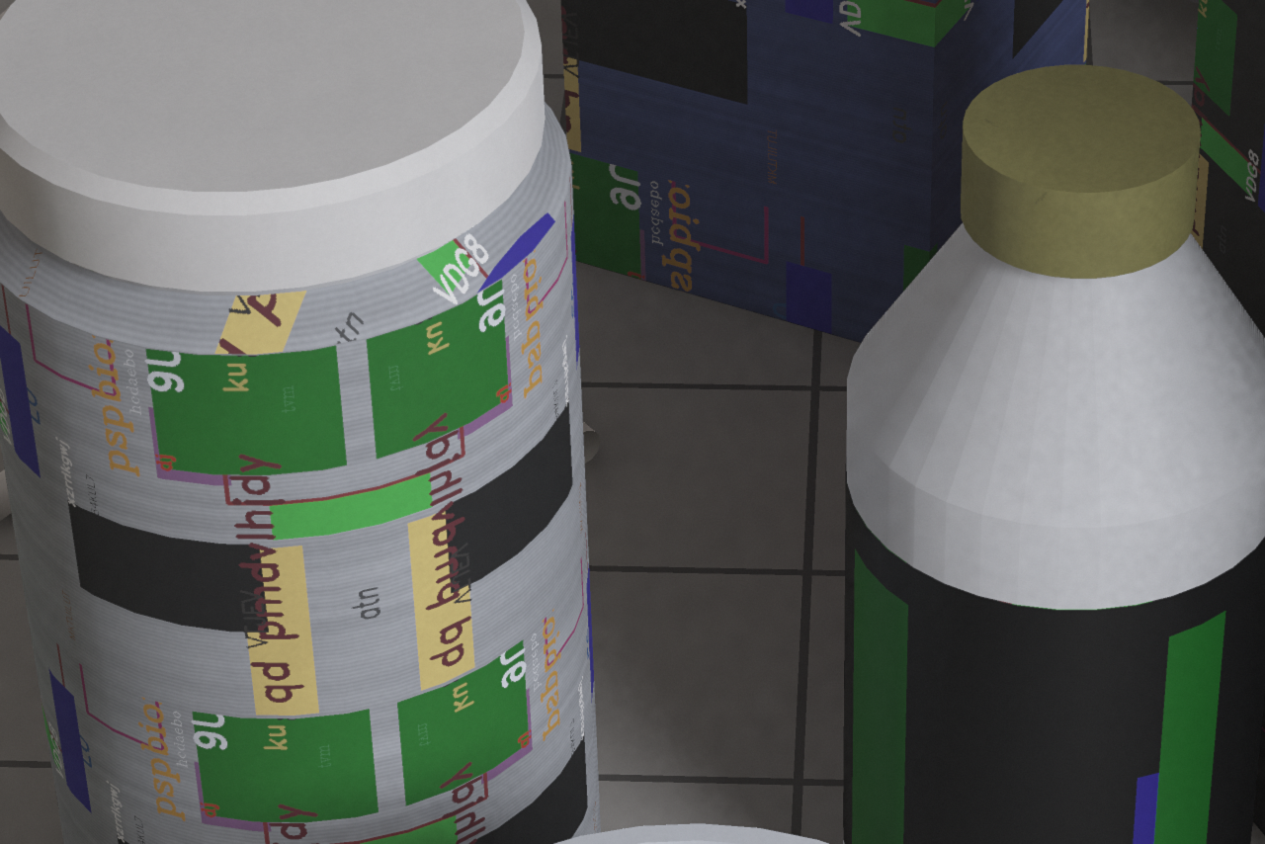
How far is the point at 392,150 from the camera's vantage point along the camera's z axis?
1.513 feet

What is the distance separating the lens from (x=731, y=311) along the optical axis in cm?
69.3

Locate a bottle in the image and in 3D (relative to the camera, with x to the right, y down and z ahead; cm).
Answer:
(1058, 498), at (5.4, 1.0, 49.0)

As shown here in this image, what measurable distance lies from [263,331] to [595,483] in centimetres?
19.6

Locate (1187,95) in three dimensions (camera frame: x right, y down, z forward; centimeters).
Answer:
(10.8, -6.3, 74.7)

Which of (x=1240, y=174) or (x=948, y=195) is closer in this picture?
(x=1240, y=174)

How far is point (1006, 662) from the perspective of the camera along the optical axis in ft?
1.659

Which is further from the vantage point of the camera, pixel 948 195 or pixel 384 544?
pixel 948 195

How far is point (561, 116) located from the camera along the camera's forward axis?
0.747 m

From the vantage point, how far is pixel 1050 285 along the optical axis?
488 mm

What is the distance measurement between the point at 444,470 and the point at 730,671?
0.141m

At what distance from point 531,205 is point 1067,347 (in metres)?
0.070

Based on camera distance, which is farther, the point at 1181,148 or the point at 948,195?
the point at 948,195

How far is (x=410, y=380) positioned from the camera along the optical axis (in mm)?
472

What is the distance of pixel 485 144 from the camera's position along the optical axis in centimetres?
46.7

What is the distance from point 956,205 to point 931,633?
0.173 metres

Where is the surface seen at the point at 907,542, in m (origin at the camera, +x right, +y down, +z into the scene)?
(0.036, 0.016, 0.505)

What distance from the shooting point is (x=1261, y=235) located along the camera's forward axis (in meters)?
0.530
